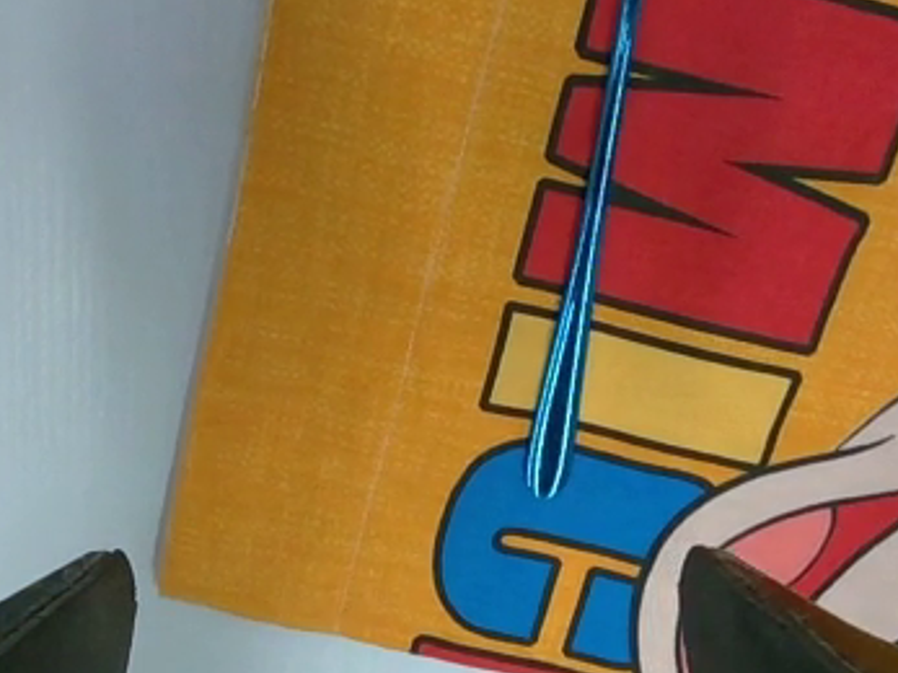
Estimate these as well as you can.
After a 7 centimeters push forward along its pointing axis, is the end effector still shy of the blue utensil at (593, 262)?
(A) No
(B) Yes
B
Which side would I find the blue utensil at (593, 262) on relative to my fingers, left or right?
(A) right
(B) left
A
